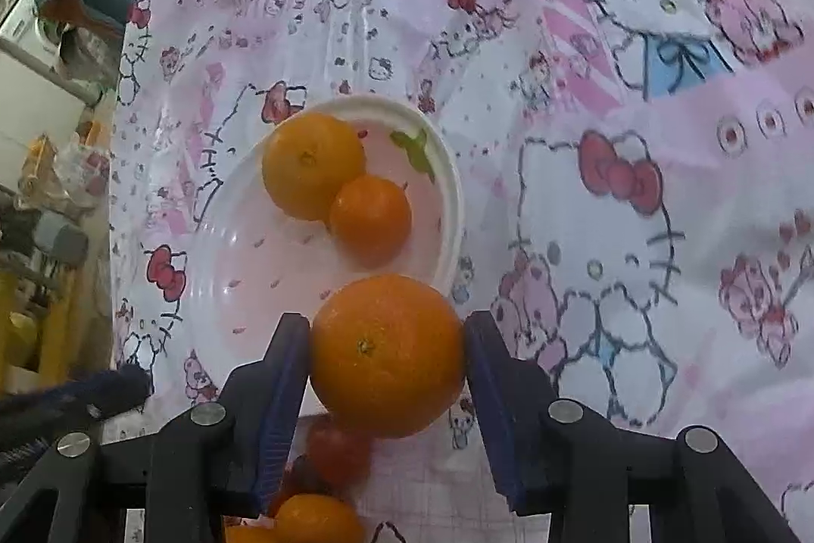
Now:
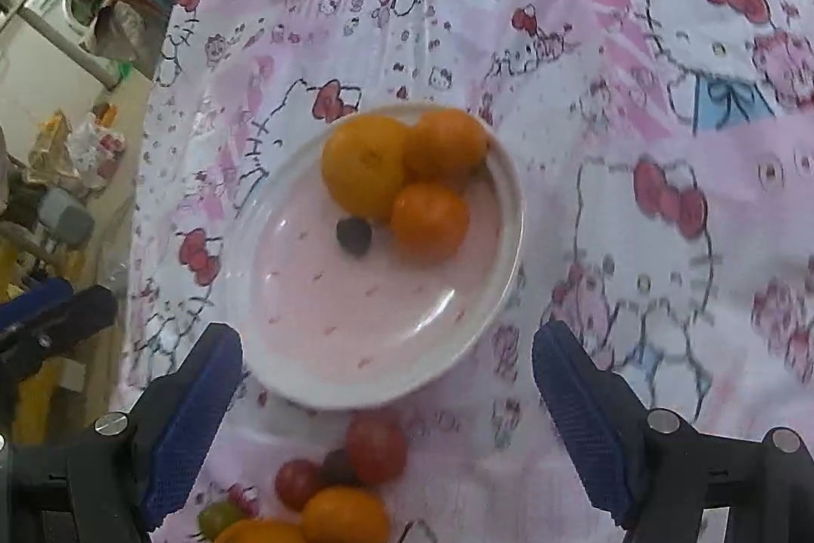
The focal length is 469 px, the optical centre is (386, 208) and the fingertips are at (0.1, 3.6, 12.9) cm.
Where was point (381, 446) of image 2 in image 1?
[344, 451]
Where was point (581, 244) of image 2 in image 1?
[526, 231]
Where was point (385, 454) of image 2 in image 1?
[348, 459]
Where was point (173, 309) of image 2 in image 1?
[147, 327]
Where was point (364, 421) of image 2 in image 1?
[325, 427]
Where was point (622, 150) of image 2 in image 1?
[564, 125]
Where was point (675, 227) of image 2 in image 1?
[628, 204]
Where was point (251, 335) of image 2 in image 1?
[216, 347]
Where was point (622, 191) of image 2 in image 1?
[567, 170]
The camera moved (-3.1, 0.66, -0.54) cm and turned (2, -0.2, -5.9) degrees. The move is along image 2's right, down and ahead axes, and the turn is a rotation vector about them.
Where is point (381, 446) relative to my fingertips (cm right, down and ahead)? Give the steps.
In image 1: (344, 451)
Lens distortion: too large to triangulate
Depth ≈ 20.2 cm
Right of the camera ≈ -0.2 cm
Down from the camera ≈ 11.3 cm
From the fingertips = (right, down, depth) − fingertips = (-0.2, 11.3, 20.2) − (0.1, 3.6, 12.9) = (-0.3, 7.7, 7.3) cm
Between the fingers? no
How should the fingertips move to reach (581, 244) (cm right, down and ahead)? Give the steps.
In image 1: (526, 231)
Lens distortion: too large to triangulate
Depth ≈ 20.6 cm
Right of the camera ≈ 9.1 cm
Down from the camera ≈ 1.7 cm
From the fingertips = (right, down, depth) − fingertips = (9.1, 1.7, 20.6) − (0.1, 3.6, 12.9) = (9.0, -1.9, 7.7) cm
Between the fingers? no
